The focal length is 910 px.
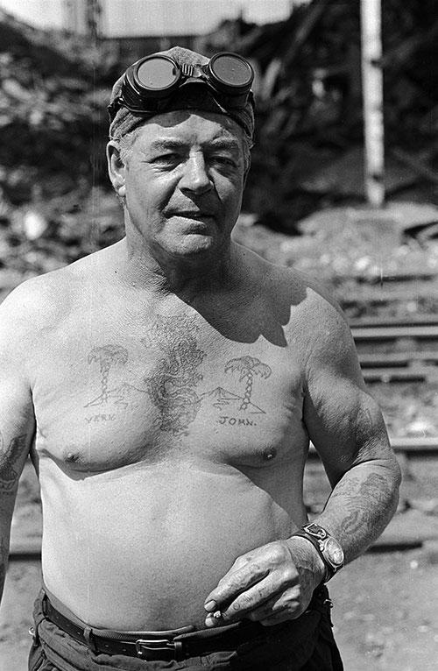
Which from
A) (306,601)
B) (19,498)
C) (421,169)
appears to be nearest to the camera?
(306,601)

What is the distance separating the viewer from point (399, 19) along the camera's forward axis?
56.2ft

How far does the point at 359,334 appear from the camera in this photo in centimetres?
830

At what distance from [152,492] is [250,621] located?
395mm

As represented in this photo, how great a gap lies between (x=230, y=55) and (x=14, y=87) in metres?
15.6

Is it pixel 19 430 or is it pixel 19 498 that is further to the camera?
pixel 19 498

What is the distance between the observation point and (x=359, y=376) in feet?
8.27

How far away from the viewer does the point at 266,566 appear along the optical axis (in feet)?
6.86

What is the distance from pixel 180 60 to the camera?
7.61ft

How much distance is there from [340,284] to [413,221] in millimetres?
3054

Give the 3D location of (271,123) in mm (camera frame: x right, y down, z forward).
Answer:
(974, -3953, 17078)

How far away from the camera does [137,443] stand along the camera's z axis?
7.53ft

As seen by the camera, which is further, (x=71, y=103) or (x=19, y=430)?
(x=71, y=103)

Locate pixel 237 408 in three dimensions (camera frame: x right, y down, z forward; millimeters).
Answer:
(48, 186, 2328)

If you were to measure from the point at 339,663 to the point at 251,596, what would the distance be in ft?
2.03

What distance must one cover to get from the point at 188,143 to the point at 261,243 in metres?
10.6

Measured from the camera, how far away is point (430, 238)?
41.0 ft

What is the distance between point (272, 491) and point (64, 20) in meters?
20.4

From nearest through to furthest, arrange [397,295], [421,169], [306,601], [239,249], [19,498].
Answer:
[306,601]
[239,249]
[19,498]
[397,295]
[421,169]

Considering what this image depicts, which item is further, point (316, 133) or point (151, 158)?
point (316, 133)

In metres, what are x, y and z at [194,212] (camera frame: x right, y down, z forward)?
(-0.06, -0.30, 2.19)

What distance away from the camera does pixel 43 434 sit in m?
2.34

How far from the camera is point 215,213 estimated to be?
2.21 metres
